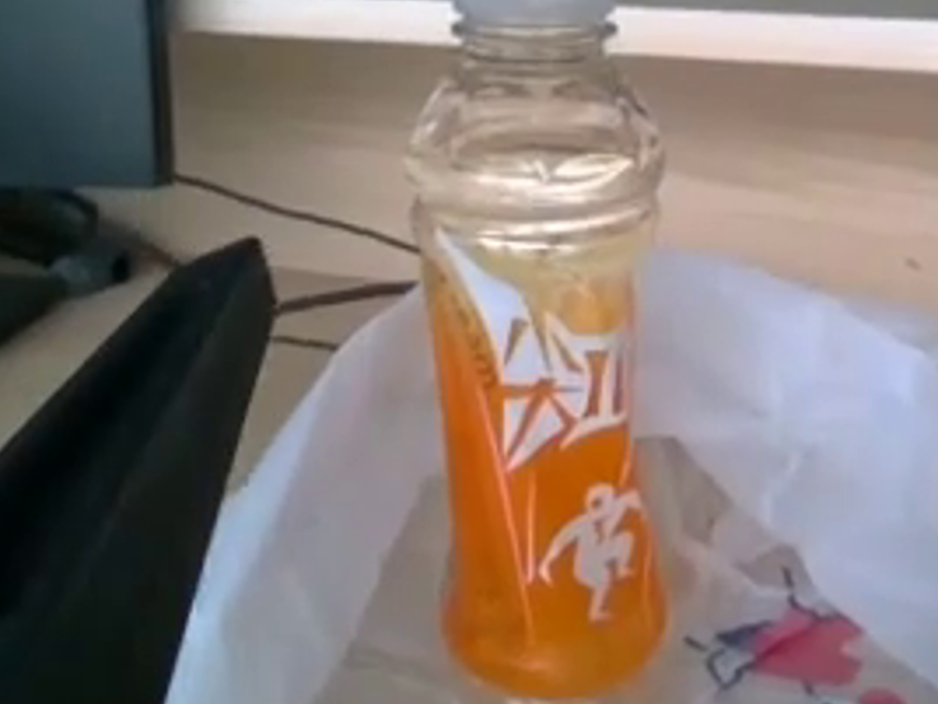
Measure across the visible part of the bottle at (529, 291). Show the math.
Real size: about 5.2 cm
Opposite edges: (426, 293), (632, 291)
Size in the image = sqrt((632 - 426)^2 + (293 - 291)^2) = 206 px
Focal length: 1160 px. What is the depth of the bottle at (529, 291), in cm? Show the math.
Distance = focal length * real size / size in the image = 1160 * 5.2 / 206 = 29.3 cm
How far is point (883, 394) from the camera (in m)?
0.405
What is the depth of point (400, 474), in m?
0.377
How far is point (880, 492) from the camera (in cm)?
39.0
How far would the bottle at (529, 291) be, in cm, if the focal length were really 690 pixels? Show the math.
Distance = focal length * real size / size in the image = 690 * 5.2 / 206 = 17.4 cm
